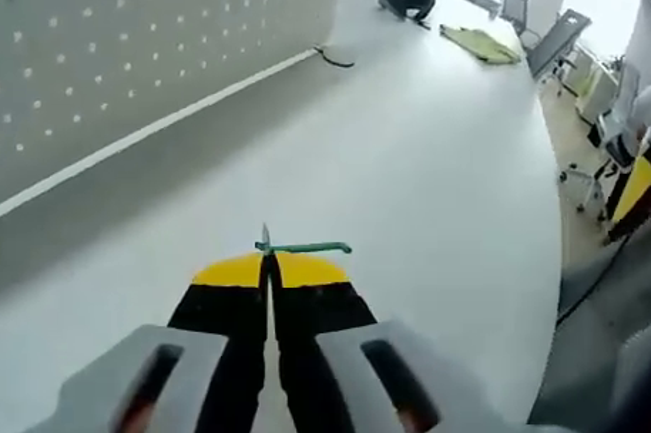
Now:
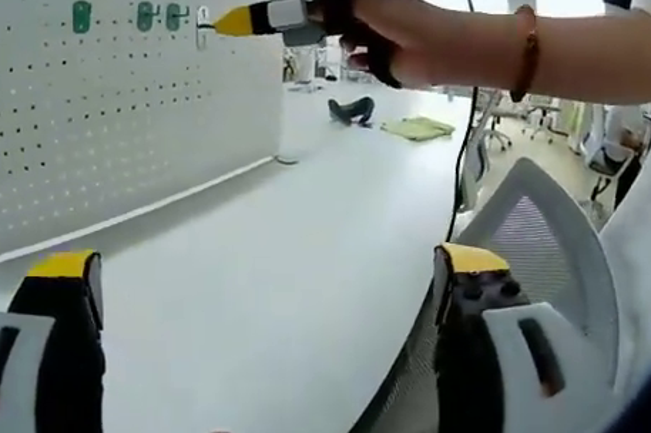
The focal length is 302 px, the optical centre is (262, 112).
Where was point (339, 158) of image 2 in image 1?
[411, 69]
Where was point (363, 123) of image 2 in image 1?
[419, 21]
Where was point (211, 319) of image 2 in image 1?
out of view
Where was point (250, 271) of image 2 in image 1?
hidden
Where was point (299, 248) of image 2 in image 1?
[399, 280]
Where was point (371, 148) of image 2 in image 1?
[442, 61]
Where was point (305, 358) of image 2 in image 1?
out of view
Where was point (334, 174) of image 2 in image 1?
[412, 98]
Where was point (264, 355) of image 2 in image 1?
out of view
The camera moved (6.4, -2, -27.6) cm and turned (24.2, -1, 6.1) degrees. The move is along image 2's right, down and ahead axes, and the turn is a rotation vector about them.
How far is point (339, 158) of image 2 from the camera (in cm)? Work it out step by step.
Same point in image 1: (411, 69)
Lens distortion: too large to triangulate
Depth ≈ 71.3 cm
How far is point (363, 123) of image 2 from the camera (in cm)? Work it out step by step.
Same point in image 1: (419, 21)
Lens distortion: too large to triangulate
Depth ≈ 103.9 cm
